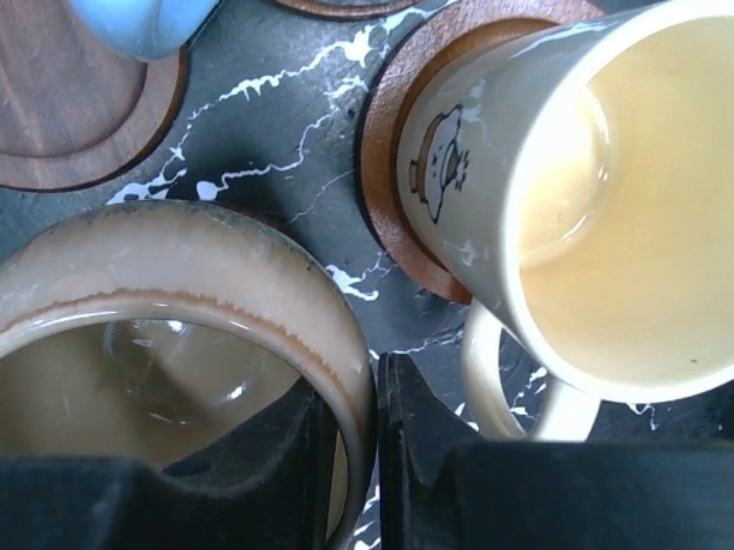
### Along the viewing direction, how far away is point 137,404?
6.5 inches.

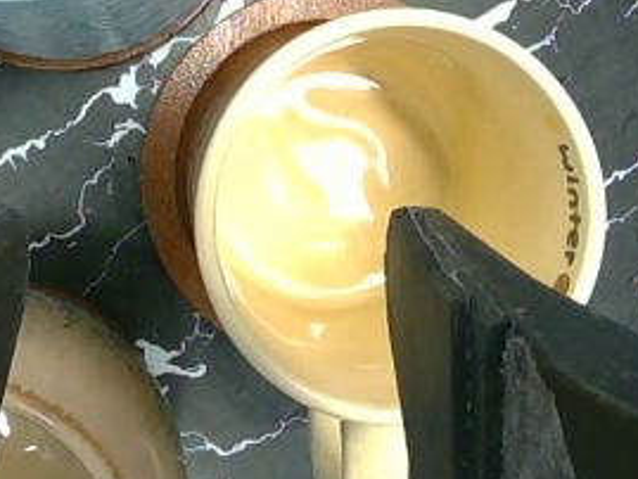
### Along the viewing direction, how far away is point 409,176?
10.6 inches.

